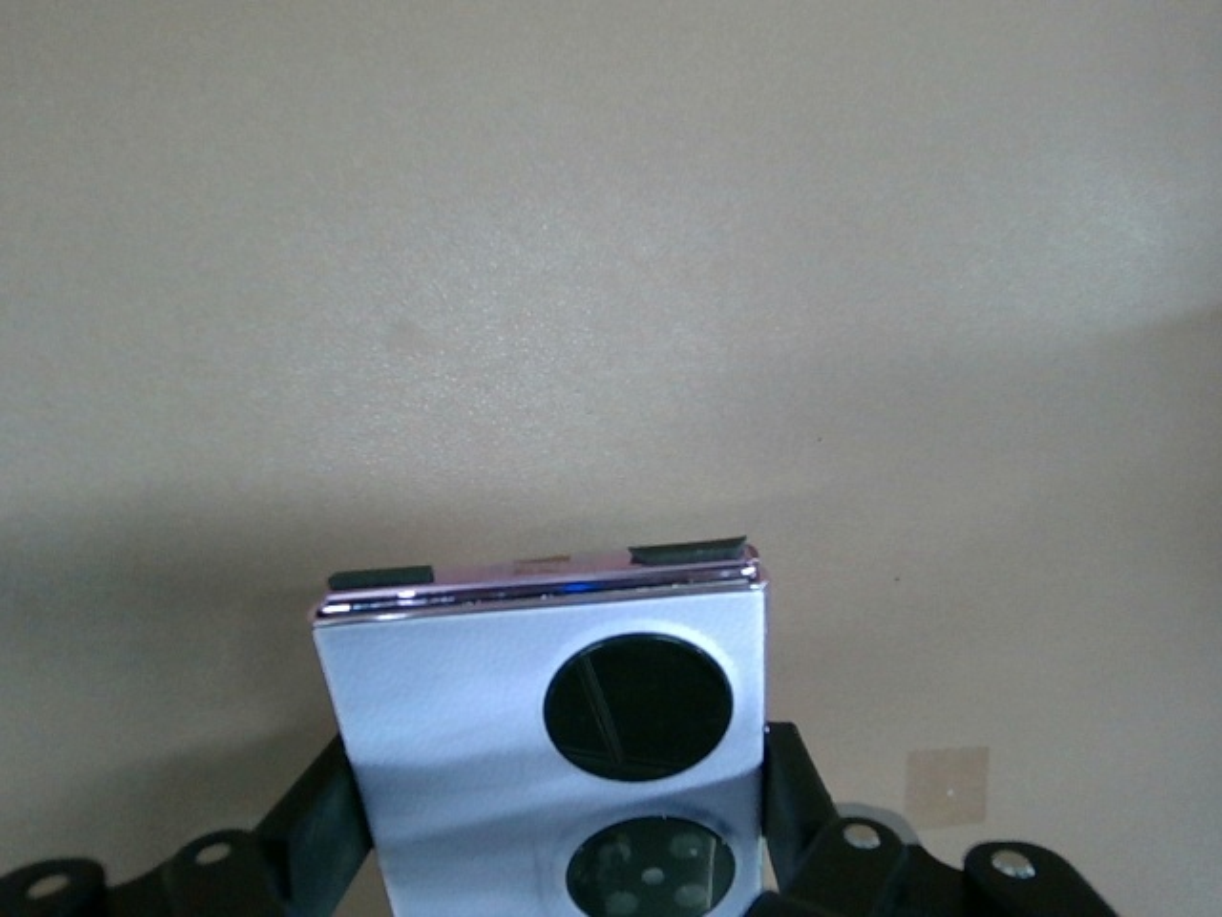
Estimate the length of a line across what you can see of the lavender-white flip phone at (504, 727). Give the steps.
Actual span ≈ 7.4 cm
Edges: (340, 727), (762, 727)
Span in the image = 762 − 340 = 422 px
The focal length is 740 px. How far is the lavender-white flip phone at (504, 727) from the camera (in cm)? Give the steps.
Distance = focal length × actual span / span in the image = 740 × 7.4 / 422 = 13.0 cm
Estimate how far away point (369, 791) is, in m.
0.133
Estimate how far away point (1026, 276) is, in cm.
22.7
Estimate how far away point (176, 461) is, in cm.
16.3
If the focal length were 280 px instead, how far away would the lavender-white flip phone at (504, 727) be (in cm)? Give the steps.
Distance = focal length × actual span / span in the image = 280 × 7.4 / 422 = 4.9 cm
